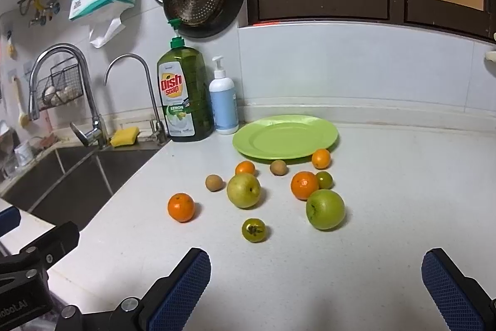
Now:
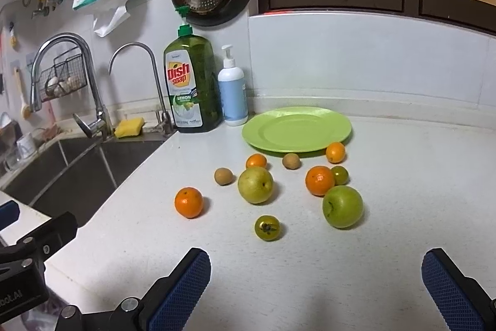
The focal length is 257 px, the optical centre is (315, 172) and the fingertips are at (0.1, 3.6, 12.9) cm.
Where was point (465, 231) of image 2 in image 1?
[448, 231]
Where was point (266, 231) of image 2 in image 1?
[252, 232]
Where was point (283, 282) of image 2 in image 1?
[271, 280]
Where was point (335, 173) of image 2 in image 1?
[319, 178]
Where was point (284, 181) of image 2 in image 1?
[272, 187]
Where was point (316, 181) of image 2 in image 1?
[301, 185]
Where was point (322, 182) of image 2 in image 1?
[306, 187]
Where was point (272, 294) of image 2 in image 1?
[261, 291]
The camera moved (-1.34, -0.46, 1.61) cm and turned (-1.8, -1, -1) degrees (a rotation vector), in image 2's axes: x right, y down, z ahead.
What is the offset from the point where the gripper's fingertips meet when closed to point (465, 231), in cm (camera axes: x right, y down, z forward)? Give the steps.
In image 1: (448, 231)
Lens distortion: too large to triangulate
Depth by eye ≈ 29.5 cm
Right of the camera ≈ 19.9 cm
Down from the camera ≈ 7.8 cm
Offset = (right, down, depth) - fingertips = (19.9, 7.8, 29.5) - (0.1, 3.6, 12.9) = (19.8, 4.2, 16.6) cm
Between the fingers? no
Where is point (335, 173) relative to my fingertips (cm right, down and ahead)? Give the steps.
In image 1: (319, 178)
Lens distortion: too large to triangulate
Depth by eye ≈ 36.9 cm
Right of the camera ≈ 2.7 cm
Down from the camera ≈ 0.1 cm
Offset = (right, down, depth) - fingertips = (2.7, 0.1, 36.9) - (0.1, 3.6, 12.9) = (2.6, -3.5, 24.0) cm
Between the fingers? no
